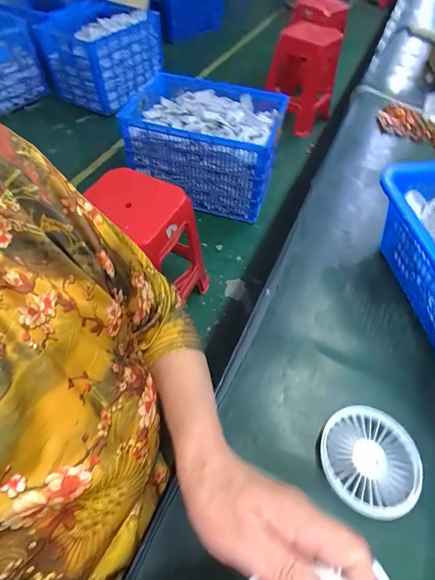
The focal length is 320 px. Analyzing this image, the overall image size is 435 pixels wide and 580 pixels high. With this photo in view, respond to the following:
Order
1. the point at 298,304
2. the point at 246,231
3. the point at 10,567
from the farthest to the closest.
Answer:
the point at 246,231
the point at 298,304
the point at 10,567

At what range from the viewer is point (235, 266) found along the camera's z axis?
1.368 meters

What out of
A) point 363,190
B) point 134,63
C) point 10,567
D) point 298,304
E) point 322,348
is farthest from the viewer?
point 134,63

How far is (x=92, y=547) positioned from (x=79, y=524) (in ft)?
0.082

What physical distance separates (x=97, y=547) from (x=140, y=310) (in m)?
0.178

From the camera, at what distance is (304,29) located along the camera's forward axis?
1.743 meters

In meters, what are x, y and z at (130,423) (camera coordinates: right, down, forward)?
(-0.066, 0.100, 0.238)

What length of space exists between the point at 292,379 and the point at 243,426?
77 mm

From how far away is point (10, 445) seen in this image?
0.170m

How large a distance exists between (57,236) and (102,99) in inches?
75.82

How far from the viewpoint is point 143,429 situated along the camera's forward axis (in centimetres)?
24.8

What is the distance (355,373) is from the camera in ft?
1.180

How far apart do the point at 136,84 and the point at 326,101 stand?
1180mm

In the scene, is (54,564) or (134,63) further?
(134,63)

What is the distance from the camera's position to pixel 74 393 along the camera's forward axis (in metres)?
0.199

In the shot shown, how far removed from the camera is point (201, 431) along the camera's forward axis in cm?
24.0

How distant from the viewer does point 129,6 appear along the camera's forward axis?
151.4cm

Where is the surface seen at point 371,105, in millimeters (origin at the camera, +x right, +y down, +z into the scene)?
(363, -435, 745)

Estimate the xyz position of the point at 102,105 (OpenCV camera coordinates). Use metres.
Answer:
(-0.636, -1.026, 1.757)

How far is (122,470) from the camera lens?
0.226 m

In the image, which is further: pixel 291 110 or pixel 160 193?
pixel 291 110

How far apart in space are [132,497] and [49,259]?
18.6 cm

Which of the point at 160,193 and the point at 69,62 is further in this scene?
the point at 69,62
